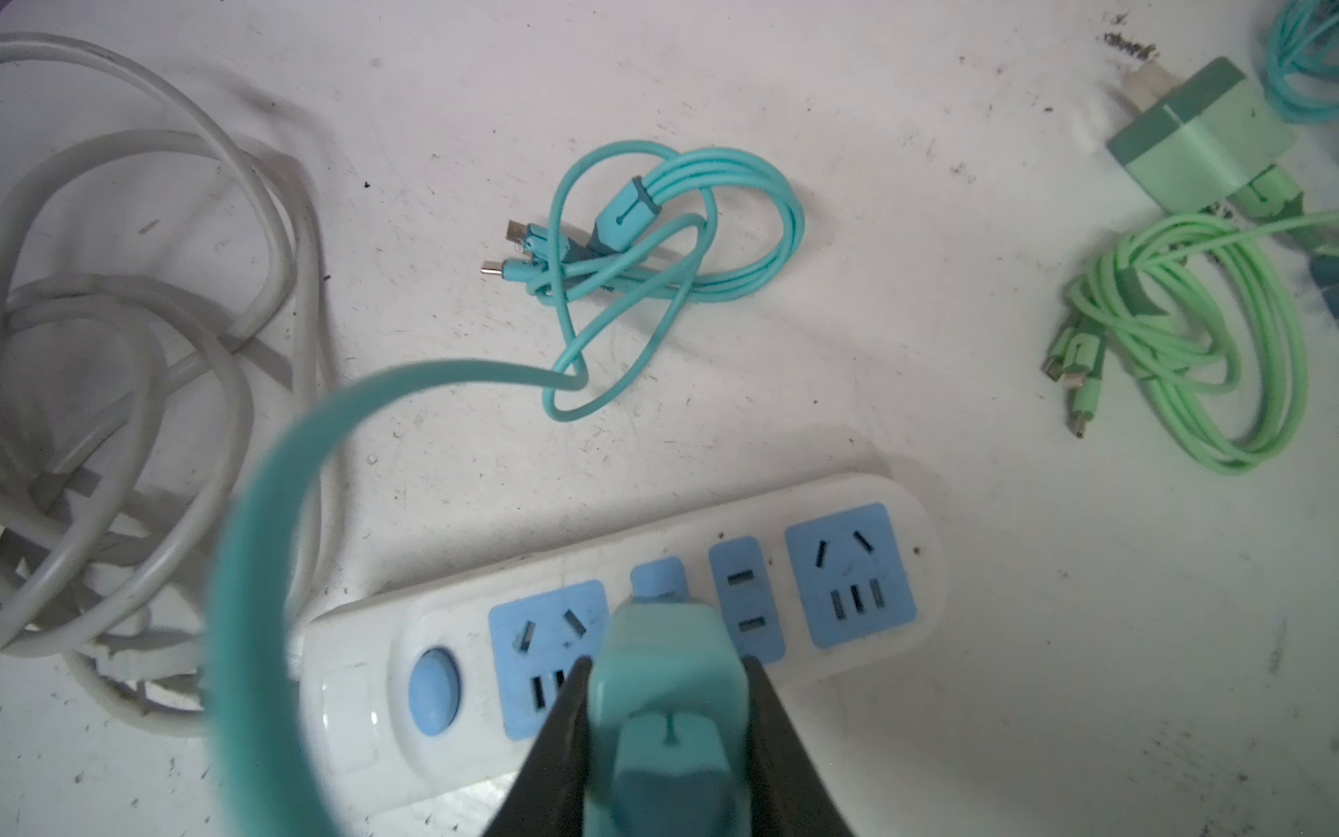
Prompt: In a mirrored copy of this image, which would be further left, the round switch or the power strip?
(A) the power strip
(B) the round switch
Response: A

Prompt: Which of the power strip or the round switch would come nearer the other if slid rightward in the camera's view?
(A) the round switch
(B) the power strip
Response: A

